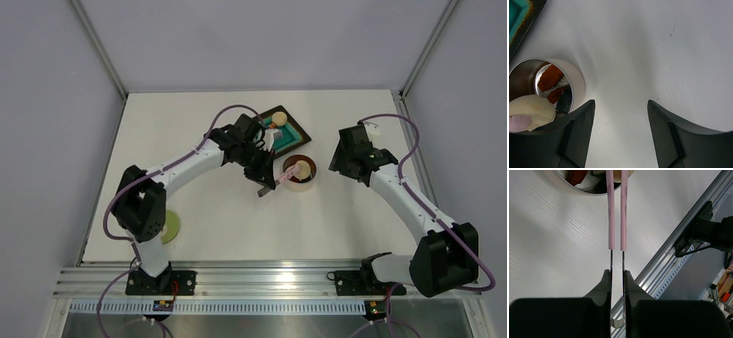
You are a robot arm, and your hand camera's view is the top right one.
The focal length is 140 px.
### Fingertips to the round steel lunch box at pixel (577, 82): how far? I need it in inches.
4.7in

